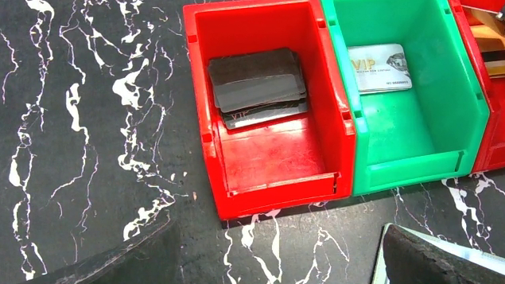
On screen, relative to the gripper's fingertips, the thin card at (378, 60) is higher.
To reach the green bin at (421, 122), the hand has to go right.
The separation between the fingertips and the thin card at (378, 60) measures 29.6cm.
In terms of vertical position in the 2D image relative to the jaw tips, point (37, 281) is further down.
